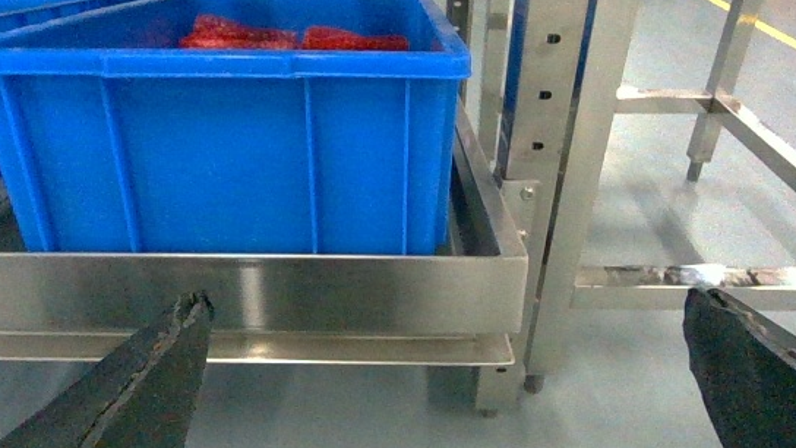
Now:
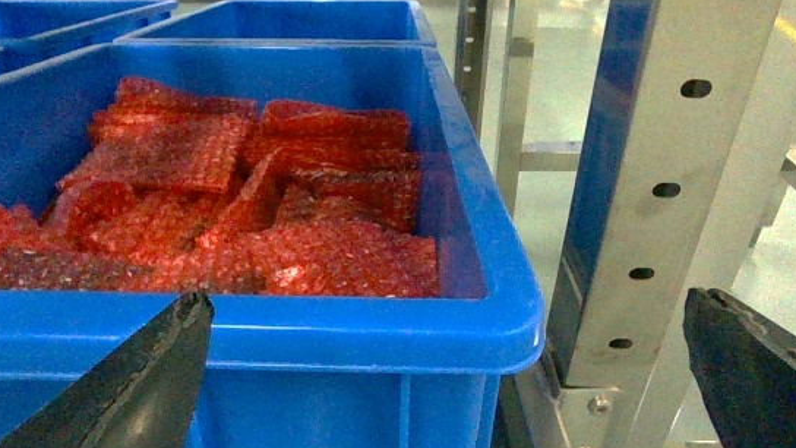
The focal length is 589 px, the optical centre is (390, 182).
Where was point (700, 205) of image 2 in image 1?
[573, 49]
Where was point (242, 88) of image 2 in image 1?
[284, 24]
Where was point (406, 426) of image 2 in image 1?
[408, 120]
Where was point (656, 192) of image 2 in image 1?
[547, 40]
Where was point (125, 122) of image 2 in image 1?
[203, 44]
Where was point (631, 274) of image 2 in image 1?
[539, 96]
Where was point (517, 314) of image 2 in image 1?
[458, 57]
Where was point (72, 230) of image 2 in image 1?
hidden
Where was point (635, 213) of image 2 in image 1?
[537, 53]
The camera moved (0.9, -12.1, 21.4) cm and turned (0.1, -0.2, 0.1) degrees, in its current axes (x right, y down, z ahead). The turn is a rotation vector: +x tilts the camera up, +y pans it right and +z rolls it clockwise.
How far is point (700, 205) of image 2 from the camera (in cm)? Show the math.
In image 1: (573, 49)
Lens distortion: small
With the camera's turn undone = (573, 49) rotated by (-0.1, 0.2, -0.1) degrees = (575, 50)
Shift in y = 50 - 205 = -155 px
Pixels from centre = 50 - 182 = -132 px
Depth = (focal length × move down - pixels from centre × move ahead) / shift = (589 × (-12.1) - (-132) × 21.4) / (-155) = (-7126.9 - (-2824.8)) / (-155) = -4302.1 / (-155) = 27.8 cm
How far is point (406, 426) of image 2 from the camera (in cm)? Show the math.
In image 1: (408, 120)
Lens distortion: small
With the camera's turn undone = (408, 120) rotated by (-0.1, 0.2, -0.1) degrees = (410, 121)
Shift in y = 121 - 426 = -305 px
Pixels from centre = 121 - 182 = -61 px
Depth = (focal length × move down - pixels from centre × move ahead) / shift = (589 × (-12.1) - (-61) × 21.4) / (-305) = (-7126.9 - (-1305.4)) / (-305) = -5821.5 / (-305) = 19.1 cm
